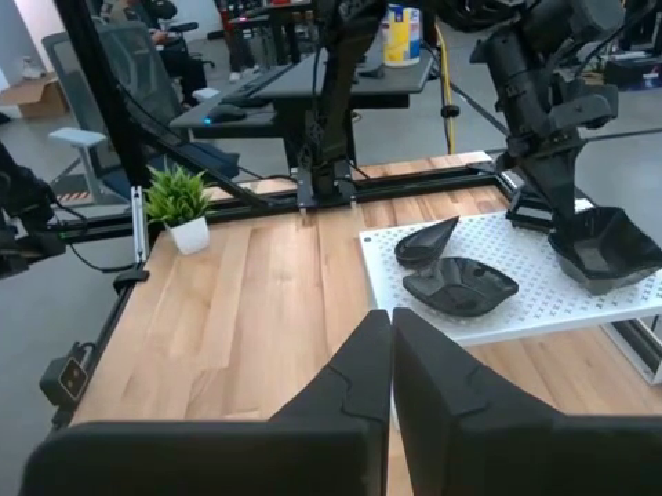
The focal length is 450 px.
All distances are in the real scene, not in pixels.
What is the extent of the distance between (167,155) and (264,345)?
43.4 centimetres

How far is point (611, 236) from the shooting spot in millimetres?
460

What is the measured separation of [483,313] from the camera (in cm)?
41.6

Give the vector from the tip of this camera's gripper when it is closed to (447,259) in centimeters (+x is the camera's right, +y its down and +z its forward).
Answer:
(11.0, -0.7, 36.7)

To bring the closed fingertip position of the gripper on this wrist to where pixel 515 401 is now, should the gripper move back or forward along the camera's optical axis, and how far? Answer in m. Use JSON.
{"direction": "back", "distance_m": 0.047}

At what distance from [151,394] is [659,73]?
15.276 ft

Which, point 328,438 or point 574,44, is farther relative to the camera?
point 574,44

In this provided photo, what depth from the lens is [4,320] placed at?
2107 millimetres

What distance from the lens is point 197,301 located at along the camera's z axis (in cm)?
73.6

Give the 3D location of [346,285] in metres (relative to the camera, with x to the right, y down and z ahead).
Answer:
(0.026, 0.061, 0.720)

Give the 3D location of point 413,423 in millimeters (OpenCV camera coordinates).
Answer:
(15, 33, 82)

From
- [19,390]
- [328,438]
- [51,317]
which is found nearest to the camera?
[328,438]

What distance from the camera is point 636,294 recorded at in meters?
0.439

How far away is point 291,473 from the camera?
0.117ft

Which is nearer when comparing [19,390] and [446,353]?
[446,353]

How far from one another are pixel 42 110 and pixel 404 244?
552.6cm

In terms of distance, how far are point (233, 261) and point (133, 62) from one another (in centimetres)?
123.0

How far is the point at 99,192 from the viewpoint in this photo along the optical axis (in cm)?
202.2

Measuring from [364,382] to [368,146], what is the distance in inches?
128.66

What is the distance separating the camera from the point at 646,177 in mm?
2511

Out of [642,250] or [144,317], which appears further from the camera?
[144,317]

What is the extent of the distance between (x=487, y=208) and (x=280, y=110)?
663 mm

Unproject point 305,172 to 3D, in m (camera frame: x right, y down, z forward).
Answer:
(-0.057, -0.172, 1.034)

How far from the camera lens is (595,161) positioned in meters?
2.730

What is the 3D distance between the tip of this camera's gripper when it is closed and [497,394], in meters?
0.045

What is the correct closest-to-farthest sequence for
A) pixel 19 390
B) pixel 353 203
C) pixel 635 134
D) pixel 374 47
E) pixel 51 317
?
pixel 353 203 < pixel 374 47 < pixel 19 390 < pixel 51 317 < pixel 635 134

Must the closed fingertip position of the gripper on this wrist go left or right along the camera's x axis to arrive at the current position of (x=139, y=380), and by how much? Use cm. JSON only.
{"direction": "left", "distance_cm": 26.9}
